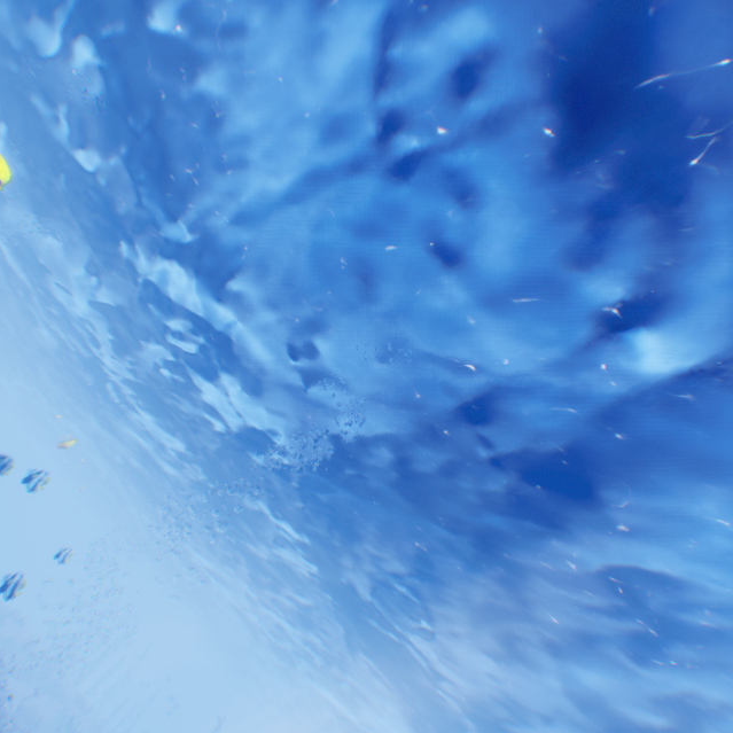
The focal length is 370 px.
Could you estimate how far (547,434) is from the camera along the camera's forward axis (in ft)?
25.3

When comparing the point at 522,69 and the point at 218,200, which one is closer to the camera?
the point at 522,69

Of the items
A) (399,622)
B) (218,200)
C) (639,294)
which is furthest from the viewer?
(399,622)

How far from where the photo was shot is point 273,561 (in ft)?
69.4

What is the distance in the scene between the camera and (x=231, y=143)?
8.78 m

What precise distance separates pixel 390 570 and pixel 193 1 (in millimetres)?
17294

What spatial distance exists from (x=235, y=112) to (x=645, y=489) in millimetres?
11680

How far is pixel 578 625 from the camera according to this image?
32.2 feet

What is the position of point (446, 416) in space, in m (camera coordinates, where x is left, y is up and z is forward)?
(-1.96, -1.24, 8.99)

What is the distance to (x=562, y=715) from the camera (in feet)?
40.0

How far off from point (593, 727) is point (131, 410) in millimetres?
25959

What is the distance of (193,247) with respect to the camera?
1149cm

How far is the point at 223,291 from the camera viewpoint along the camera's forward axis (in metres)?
11.7

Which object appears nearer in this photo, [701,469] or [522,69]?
[522,69]

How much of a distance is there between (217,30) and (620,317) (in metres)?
9.62

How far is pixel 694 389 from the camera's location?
19.3 feet

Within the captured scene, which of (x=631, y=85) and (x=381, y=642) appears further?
(x=381, y=642)

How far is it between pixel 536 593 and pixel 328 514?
774 centimetres

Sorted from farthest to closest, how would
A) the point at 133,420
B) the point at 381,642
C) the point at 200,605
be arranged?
the point at 200,605 → the point at 133,420 → the point at 381,642

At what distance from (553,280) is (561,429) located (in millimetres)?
3102

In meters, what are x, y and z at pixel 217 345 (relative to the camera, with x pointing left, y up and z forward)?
(5.48, 0.76, 13.46)

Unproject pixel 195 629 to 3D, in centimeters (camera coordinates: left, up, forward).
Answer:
(2596, -3988, 5560)

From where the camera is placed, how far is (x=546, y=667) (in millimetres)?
11447
